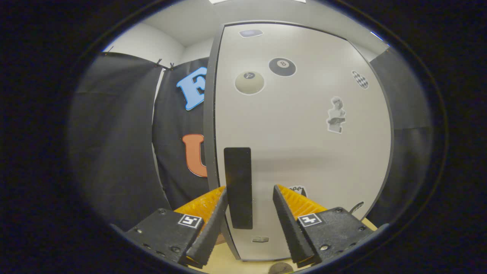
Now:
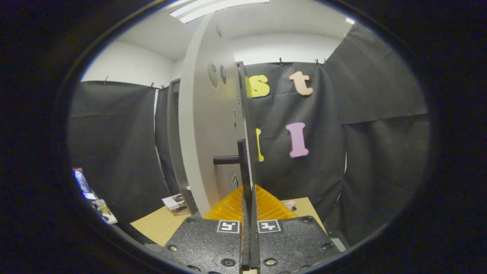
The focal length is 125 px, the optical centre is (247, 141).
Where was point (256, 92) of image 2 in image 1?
hidden
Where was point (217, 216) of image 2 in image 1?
moved
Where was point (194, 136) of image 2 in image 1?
moved
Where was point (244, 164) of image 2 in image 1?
moved
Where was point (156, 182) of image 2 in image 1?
[153, 187]
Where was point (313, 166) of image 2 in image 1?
hidden
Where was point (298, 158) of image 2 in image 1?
hidden
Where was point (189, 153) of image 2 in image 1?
moved
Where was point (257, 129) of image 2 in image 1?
hidden
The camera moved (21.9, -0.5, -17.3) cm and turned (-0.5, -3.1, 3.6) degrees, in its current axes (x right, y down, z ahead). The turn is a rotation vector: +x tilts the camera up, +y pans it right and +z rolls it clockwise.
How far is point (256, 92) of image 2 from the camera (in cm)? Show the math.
Same point in image 1: hidden, so can't triangulate
Estimated depth ≈ 96.6 cm
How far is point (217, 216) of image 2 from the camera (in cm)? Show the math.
Same point in image 1: it moved, so can't triangulate
Estimated depth ≈ 8.2 cm
